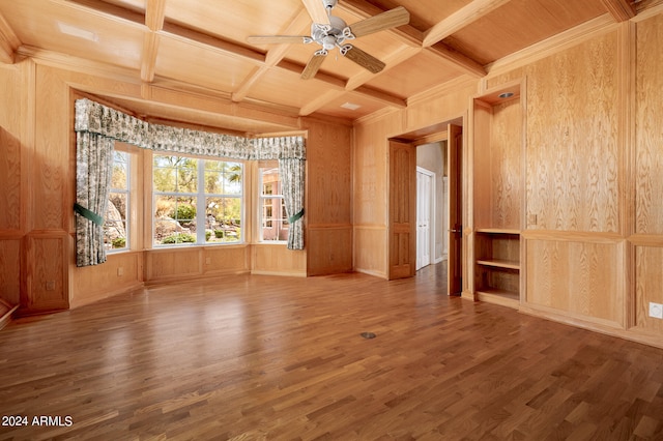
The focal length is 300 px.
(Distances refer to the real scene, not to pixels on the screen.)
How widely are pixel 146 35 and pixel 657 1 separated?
4.72m

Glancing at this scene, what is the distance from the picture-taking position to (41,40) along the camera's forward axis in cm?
329

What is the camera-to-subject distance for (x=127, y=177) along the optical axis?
472 cm

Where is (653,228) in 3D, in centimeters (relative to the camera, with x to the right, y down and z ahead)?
(281, 7, 265)

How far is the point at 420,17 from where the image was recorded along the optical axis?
290 cm

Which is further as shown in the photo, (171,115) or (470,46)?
(171,115)

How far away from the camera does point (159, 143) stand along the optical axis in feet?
15.8

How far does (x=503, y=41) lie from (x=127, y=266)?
19.0ft

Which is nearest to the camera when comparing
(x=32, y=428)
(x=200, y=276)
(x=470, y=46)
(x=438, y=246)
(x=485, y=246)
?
(x=32, y=428)

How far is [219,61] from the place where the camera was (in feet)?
12.2

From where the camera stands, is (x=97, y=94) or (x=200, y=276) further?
(x=200, y=276)

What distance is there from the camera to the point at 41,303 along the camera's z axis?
351 cm

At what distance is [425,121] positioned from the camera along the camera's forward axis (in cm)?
471

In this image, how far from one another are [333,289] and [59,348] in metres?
3.10

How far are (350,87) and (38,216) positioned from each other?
13.7ft

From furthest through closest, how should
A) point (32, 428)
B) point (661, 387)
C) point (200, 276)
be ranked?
point (200, 276), point (661, 387), point (32, 428)

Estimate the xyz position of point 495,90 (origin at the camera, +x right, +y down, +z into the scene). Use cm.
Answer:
(204, -162, 377)

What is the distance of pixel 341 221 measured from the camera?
6.05m

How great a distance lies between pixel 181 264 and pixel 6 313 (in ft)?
7.27

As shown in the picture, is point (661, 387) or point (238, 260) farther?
point (238, 260)

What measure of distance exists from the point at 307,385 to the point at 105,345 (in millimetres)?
1887

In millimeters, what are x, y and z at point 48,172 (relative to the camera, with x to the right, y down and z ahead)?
(-3337, -567, 3574)

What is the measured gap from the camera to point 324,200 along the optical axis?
5840mm
